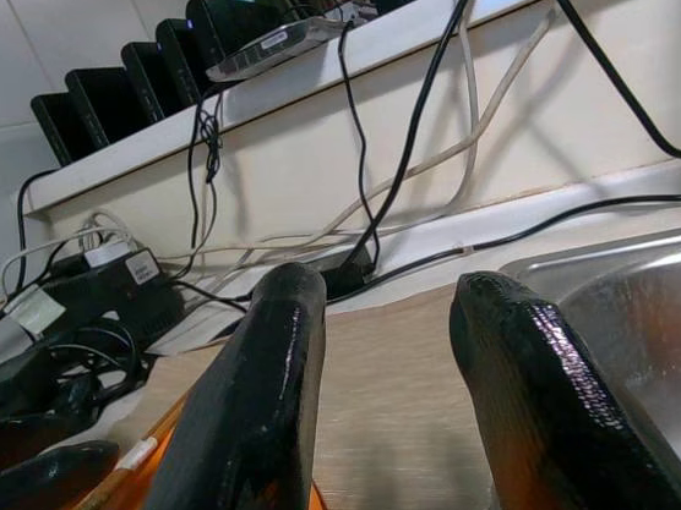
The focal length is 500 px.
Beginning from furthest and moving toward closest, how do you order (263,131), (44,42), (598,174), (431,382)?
1. (44,42)
2. (263,131)
3. (598,174)
4. (431,382)

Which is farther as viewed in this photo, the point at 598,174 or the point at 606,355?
the point at 598,174

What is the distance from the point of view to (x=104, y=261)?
0.612 meters

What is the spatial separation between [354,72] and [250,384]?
448 mm

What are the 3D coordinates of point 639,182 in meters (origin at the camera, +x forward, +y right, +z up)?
(0.426, 0.266, 0.064)

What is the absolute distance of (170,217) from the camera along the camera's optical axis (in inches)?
26.06

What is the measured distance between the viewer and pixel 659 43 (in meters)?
0.386

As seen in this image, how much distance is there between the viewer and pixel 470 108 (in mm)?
419

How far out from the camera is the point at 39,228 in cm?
75.4

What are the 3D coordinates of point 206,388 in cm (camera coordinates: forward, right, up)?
(6.5, -1.8, -1.8)

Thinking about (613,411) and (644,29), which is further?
(644,29)

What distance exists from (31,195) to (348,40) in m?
0.545

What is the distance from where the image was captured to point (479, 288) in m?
0.092

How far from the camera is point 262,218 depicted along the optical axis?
597 mm

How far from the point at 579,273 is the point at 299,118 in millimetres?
323

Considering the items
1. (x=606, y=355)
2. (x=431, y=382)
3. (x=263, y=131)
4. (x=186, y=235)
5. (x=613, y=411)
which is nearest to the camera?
(x=613, y=411)

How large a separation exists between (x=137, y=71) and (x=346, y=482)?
59.5 centimetres

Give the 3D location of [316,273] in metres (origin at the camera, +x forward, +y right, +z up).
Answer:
(0.098, -0.005, -0.004)

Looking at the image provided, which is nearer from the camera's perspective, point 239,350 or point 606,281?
point 239,350

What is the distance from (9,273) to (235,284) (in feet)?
1.146

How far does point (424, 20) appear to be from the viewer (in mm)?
418

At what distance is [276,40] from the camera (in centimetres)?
43.9

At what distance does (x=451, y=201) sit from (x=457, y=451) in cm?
31.1
